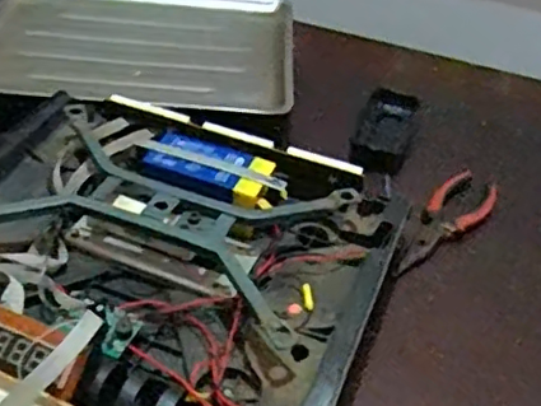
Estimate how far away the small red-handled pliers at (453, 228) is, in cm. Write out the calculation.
Opposite edges: (393, 272), (498, 197)
Real span across the view: about 11.0 cm
Span in pixels = sqrt((498 - 393)^2 + (272 - 197)^2) = 129 px
Focal length: about 720 px
Distance from the camera = focal length * real span / span in pixels = 720 * 11.0 / 129 = 61.4 cm
